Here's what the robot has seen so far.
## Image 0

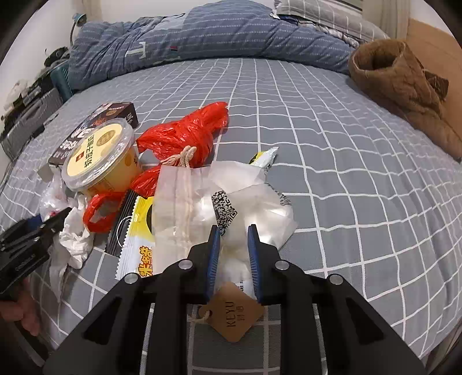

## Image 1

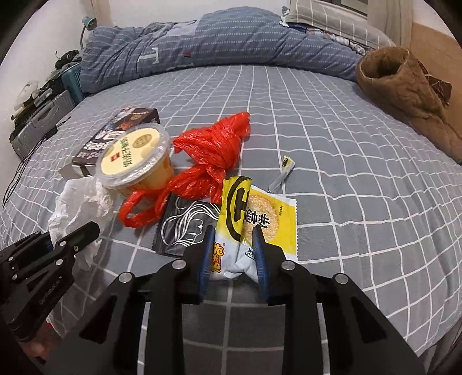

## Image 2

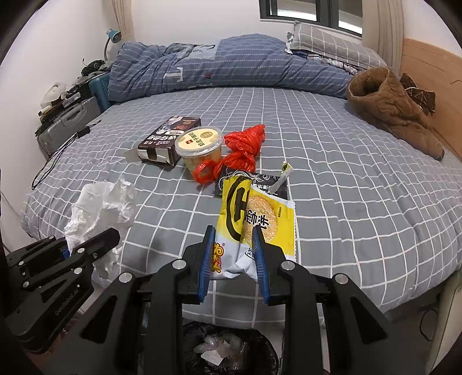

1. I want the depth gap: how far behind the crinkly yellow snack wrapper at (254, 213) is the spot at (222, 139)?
Looks like 172 mm.
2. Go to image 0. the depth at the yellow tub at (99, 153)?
Depth: 117 mm.
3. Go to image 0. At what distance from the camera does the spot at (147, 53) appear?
It's 545 mm away.
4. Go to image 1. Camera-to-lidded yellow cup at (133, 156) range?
Looks like 145 mm.
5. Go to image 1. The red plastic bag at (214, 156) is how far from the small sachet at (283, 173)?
It comes to 82 mm.
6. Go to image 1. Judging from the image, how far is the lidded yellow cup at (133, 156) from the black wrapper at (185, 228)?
My estimate is 84 mm.
